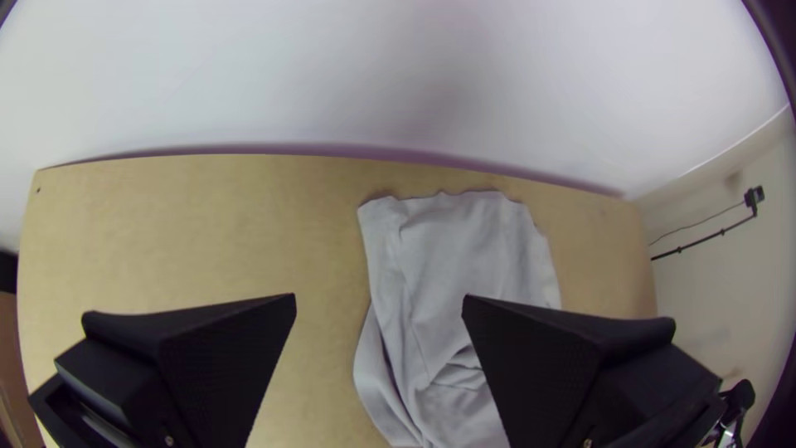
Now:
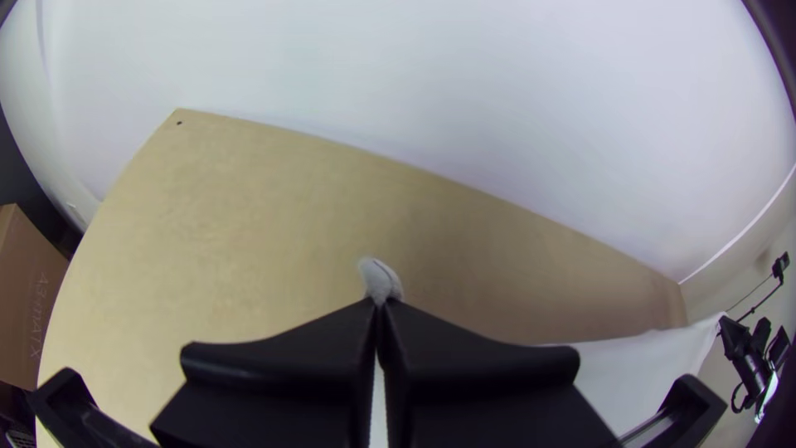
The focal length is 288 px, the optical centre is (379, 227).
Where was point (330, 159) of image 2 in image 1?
[151, 183]
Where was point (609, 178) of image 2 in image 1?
[525, 114]
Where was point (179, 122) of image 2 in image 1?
[38, 189]
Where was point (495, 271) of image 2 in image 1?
[348, 270]
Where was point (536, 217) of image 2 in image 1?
[419, 172]
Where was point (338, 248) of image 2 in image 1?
[168, 292]
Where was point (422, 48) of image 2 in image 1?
[175, 38]
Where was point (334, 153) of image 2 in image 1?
[155, 173]
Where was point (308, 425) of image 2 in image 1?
on the gripper
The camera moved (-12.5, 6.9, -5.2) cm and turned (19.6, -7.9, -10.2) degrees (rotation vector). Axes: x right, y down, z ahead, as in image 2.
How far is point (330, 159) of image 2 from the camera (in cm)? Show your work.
Same point in image 1: (151, 183)
Lens distortion: too large to triangulate
Estimated depth: about 28.5 cm
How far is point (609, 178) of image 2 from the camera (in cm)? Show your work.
Same point in image 1: (525, 114)
Lens distortion: too large to triangulate
Estimated depth: about 29.9 cm
